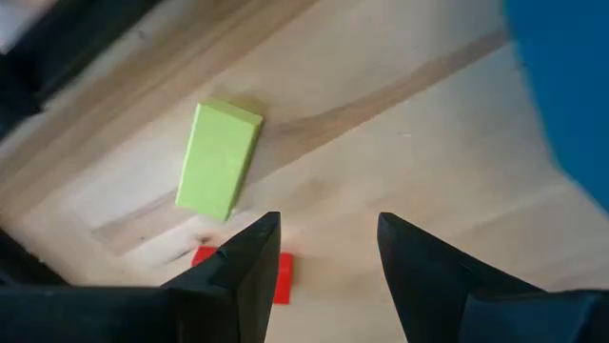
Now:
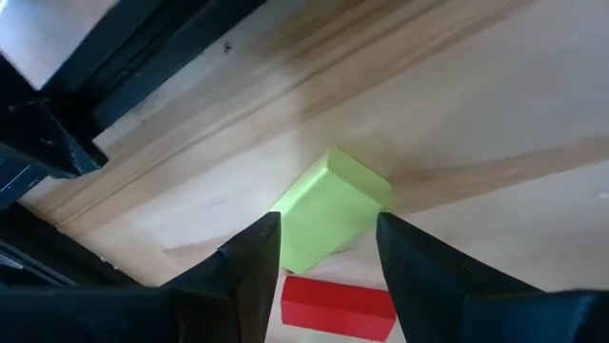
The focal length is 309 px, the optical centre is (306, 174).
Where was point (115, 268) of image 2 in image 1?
[40, 260]
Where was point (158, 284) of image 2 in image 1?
[83, 279]
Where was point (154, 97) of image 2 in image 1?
[88, 74]
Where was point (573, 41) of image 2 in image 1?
[345, 24]
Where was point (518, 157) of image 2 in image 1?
[344, 107]
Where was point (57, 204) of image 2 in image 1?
out of view
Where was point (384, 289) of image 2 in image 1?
[286, 250]
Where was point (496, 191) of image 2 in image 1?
[339, 137]
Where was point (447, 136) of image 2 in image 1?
[295, 94]
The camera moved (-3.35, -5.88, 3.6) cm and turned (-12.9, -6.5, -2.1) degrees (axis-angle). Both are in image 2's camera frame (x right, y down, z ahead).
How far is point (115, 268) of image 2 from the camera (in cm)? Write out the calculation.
Same point in image 1: (40, 260)
Lens distortion: small
Corrected for the turn = (40, 260) rotated by (12.9, 6.5, 2.1) degrees = (101, 176)
Parallax in y = 176 − 268 = -92 px
Pixels from centre = 176 − 174 = 2 px
Depth = (focal length × move down − pixels from centre × move ahead) ÷ parallax = (309 × (-5.88) − 2 × 3.6) ÷ (-92) = (-1816.92 − 7.2) ÷ (-92) = -1824.12 ÷ (-92) = 19.8 cm
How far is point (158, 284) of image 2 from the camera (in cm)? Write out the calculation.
Same point in image 1: (83, 279)
Lens distortion: small
Corrected for the turn = (83, 279) rotated by (12.9, 6.5, 2.1) degrees = (139, 195)
Parallax in y = 195 − 284 = -89 px
Pixels from centre = 195 − 174 = 21 px
Depth = (focal length × move down − pixels from centre × move ahead) ÷ parallax = (309 × (-5.88) − 21 × 3.6) ÷ (-89) = (-1816.92 − 75.6) ÷ (-89) = -1892.52 ÷ (-89) = 21.3 cm
